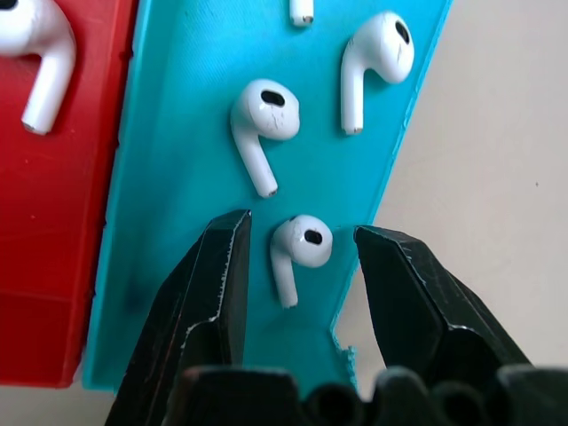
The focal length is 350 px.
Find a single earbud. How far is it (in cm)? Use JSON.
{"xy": [298, 248], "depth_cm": 9.7}
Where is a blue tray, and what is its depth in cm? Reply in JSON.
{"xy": [178, 178], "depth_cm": 9.4}
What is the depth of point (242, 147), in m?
0.09
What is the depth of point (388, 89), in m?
0.10
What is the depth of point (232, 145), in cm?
9.6
